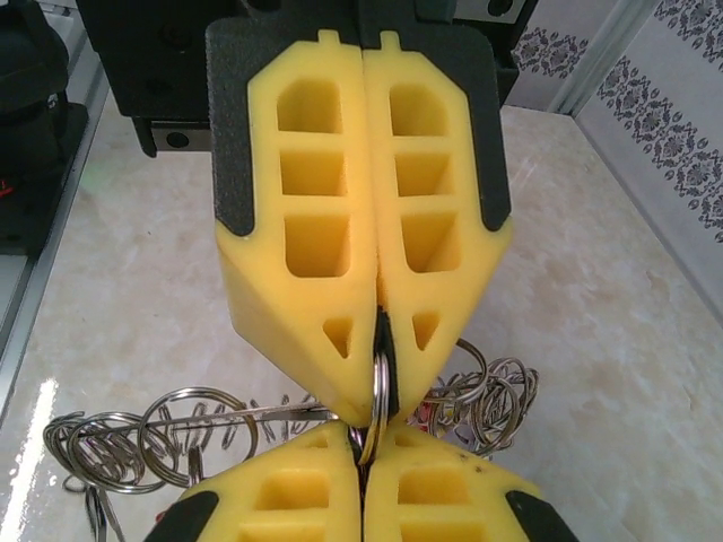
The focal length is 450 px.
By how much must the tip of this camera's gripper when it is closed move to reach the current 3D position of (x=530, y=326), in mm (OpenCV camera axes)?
(170, 16, 355)

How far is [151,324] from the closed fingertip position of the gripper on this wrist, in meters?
0.303

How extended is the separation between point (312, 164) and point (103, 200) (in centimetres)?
40.7

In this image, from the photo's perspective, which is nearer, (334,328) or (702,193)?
(334,328)

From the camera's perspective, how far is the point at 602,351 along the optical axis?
45.3cm

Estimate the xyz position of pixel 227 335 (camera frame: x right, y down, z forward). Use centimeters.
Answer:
(-10.8, 4.8, 35.8)

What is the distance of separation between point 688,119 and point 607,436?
491 mm

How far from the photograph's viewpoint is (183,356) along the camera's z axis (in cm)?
33.8

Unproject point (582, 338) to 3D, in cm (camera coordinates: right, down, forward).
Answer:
(22.8, 6.5, 45.7)

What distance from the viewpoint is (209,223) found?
423 mm

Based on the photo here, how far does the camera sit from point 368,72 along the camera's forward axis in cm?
7.8

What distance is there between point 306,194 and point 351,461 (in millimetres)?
46

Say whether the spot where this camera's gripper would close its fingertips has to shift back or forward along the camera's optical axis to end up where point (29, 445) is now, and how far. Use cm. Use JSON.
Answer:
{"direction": "forward", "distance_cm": 18.4}

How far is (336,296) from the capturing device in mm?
70

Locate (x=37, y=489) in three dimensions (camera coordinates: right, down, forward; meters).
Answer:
(-0.196, 0.129, 0.266)

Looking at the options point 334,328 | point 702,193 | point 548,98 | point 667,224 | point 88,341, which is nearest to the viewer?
point 334,328

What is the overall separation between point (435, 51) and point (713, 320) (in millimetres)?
615

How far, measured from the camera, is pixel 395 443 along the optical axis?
8.1 centimetres

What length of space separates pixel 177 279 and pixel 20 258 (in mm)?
121

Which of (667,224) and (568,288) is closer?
(568,288)

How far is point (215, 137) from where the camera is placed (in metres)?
0.070

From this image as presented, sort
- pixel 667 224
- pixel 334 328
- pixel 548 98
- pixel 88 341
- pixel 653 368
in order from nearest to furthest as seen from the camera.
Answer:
pixel 334 328 < pixel 88 341 < pixel 653 368 < pixel 667 224 < pixel 548 98

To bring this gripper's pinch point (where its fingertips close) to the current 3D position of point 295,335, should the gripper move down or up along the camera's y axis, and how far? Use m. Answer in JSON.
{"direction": "up", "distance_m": 0.026}

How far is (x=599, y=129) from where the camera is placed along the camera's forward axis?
763 millimetres

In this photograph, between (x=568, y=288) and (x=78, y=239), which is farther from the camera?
(x=568, y=288)

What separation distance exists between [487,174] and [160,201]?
1.342 ft

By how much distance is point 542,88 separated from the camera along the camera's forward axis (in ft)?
2.609
